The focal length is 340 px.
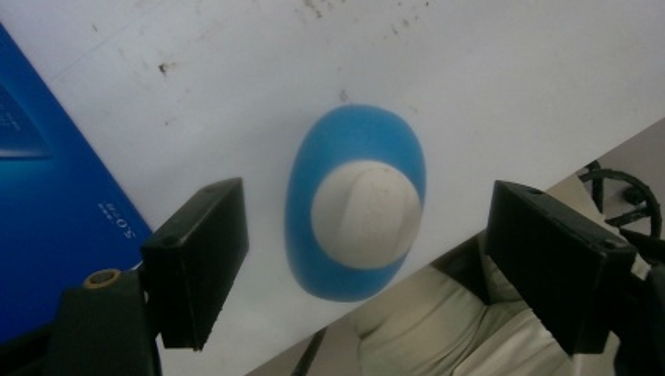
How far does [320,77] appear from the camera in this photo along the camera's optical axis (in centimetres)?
27.4

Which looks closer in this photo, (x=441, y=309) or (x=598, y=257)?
(x=598, y=257)

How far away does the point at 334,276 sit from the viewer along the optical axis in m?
0.119

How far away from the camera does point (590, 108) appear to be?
0.286m

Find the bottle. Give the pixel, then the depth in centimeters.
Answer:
(356, 215), 9.1 centimeters

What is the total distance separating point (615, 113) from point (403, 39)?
19.3 centimetres

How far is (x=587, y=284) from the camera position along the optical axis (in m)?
0.070

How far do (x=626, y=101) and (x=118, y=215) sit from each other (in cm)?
42.5

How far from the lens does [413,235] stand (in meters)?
0.097

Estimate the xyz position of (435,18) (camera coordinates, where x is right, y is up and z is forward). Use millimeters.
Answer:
(82, 136, 270)

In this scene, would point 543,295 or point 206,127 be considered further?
point 206,127

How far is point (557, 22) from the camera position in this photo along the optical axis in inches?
10.79

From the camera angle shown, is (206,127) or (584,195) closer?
(206,127)

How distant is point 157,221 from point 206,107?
0.347 feet

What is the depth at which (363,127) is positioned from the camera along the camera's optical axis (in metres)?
0.119

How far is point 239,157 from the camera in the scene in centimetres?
28.2

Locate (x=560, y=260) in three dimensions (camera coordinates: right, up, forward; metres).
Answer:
(0.052, -0.017, 0.077)

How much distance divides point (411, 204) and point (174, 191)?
9.69 inches
